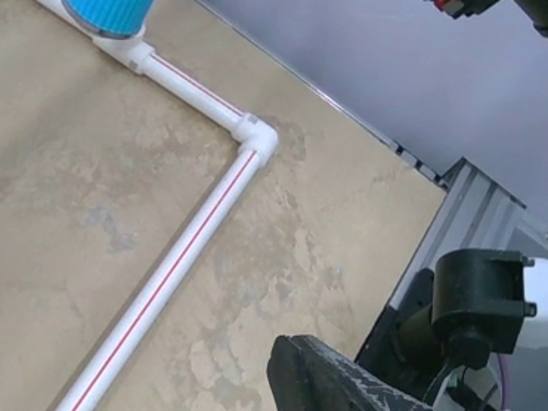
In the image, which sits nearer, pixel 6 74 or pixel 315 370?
pixel 315 370

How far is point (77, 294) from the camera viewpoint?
539 mm

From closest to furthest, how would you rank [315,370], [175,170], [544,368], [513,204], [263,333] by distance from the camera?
[315,370]
[263,333]
[175,170]
[544,368]
[513,204]

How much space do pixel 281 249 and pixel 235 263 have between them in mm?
58

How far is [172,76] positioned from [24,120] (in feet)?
0.560

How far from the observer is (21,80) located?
2.095 ft

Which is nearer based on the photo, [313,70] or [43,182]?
[43,182]

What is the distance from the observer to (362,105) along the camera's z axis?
0.878 m

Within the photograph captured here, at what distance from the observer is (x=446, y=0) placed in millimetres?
354

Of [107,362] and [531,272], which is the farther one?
[531,272]

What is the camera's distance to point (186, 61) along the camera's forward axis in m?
0.758

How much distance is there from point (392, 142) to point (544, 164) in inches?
6.90

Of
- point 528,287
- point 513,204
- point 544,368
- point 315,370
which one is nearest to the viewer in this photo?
point 315,370

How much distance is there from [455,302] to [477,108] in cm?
33.5

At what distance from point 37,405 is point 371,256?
15.36 inches

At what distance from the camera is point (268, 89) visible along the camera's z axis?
791mm

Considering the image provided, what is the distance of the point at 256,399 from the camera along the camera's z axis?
563 mm

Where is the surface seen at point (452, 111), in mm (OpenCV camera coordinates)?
(211, -112, 827)

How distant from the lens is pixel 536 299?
541mm

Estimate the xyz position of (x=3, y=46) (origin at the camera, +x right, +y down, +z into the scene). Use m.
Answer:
(-0.289, -0.171, 0.652)

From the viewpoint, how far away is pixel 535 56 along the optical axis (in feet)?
2.450

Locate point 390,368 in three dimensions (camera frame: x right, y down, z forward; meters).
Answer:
(0.110, 0.159, 0.633)

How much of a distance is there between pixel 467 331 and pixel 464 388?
5.09 inches
